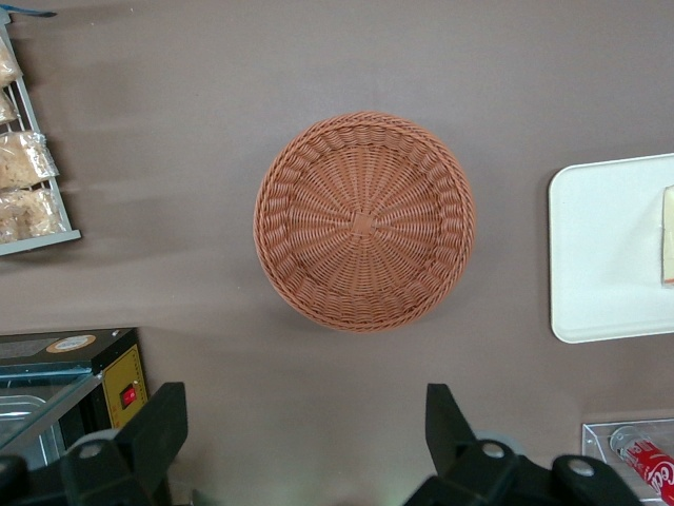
At what distance from the camera does the spot at [472, 346] appear?
A. 37 in B. 54 in C. 25 in D. 79 in
C
The spot at [93, 240] is how far from the camera?
A. 13 in B. 24 in
B
Find the depth of the spot at [565, 392].
A. 25 in B. 53 in
A
Along the viewing direction, how far away is the spot at [186, 382]?
A. 46 in B. 26 in
B
From the camera, how far is the spot at [555, 317]?
A. 35 in B. 24 in
B
Depth reading at the spot at [534, 359]?
A. 25 in B. 6 in C. 3 in D. 12 in
A
